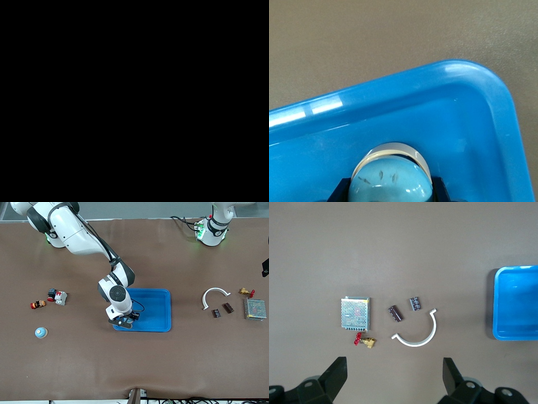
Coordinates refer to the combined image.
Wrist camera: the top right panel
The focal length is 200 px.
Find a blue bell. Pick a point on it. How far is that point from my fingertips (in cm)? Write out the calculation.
Where the fingertips would meet: at (391, 185), depth ≈ 16.4 cm
Blue bell: at (390, 192), depth ≈ 11.8 cm
Forward = object depth - fingertip depth = 11.8 - 16.4 = -4.6 cm
Right of the fingertips ≈ 0.3 cm
Down from the fingertips ≈ -1.2 cm
Straight-line distance = √(forward² + right² + down²) = √((-4.6)² + 0.3² + (-1.2)²) = 4.8 cm
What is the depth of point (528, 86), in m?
0.143
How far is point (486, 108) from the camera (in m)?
0.120
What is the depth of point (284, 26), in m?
0.152
